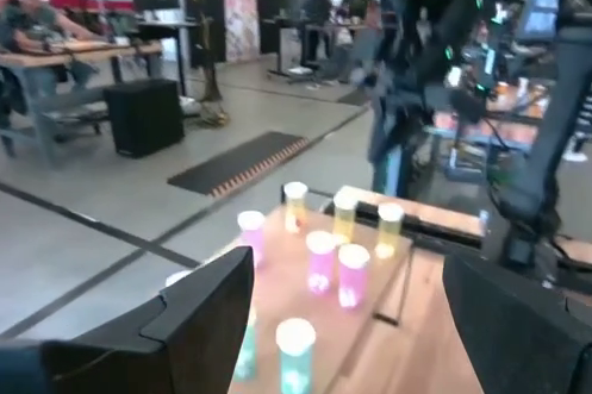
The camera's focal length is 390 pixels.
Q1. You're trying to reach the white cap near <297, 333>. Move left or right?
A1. Left.

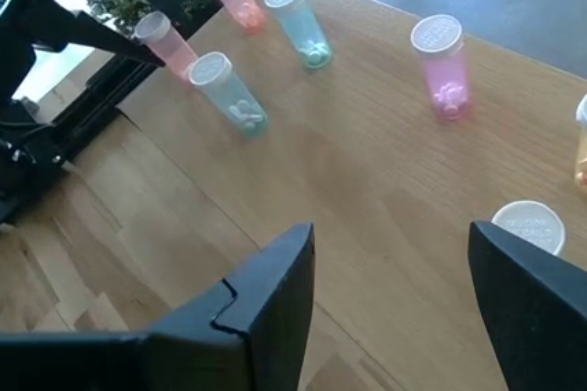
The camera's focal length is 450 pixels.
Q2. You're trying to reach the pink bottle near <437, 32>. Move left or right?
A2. Right.

